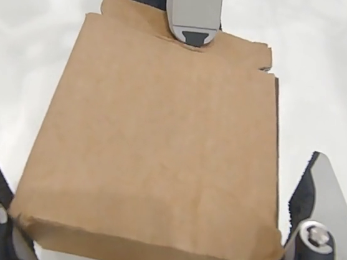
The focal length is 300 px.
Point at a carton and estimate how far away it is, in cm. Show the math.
Position in the image: (157, 143)
Edge pixels: (48, 109), (276, 187)
Apparent size = √((276 − 48)² + (187 − 109)²) = 241 px
True size ≈ 8.0 cm
Depth = focal length × true size ÷ apparent size = 300 × 8.0 ÷ 241 = 10.0 cm
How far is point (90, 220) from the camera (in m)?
0.08
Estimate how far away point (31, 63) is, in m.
0.19
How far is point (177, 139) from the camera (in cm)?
9.7
